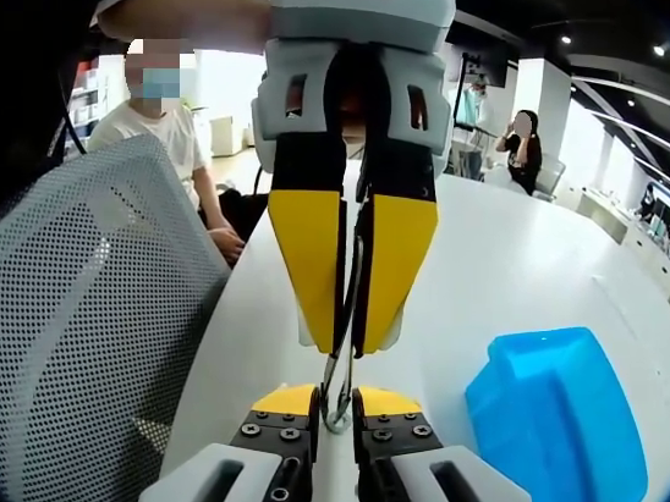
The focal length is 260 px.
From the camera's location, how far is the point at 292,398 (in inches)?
3.45

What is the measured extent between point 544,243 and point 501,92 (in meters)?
4.15

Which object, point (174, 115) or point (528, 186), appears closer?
point (174, 115)

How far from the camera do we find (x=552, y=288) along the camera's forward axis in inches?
9.97

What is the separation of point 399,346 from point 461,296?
0.10 meters

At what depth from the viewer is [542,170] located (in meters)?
1.62

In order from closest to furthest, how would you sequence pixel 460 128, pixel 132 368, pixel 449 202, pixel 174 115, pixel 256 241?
pixel 132 368 → pixel 256 241 → pixel 449 202 → pixel 174 115 → pixel 460 128

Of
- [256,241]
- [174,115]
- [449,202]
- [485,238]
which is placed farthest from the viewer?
[174,115]

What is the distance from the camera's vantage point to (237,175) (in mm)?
2809

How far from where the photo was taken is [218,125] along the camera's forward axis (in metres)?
3.27

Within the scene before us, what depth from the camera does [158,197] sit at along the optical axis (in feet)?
0.58

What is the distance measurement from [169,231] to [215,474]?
20.0 centimetres

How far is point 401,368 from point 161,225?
0.720 ft

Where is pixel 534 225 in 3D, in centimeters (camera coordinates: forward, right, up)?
(44.4, 43.8, 6.6)

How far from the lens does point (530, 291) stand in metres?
0.25

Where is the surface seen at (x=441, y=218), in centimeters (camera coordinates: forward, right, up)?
(39.2, 17.2, 5.6)

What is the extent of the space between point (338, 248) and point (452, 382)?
148 mm

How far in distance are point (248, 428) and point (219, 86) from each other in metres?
4.74

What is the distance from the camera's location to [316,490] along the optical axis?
0.295 feet

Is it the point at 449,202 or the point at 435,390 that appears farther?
the point at 449,202

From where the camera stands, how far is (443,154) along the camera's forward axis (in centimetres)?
8.0

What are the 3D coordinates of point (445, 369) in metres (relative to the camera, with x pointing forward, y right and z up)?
(0.161, 0.080, -0.085)

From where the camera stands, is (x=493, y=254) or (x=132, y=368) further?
(x=493, y=254)
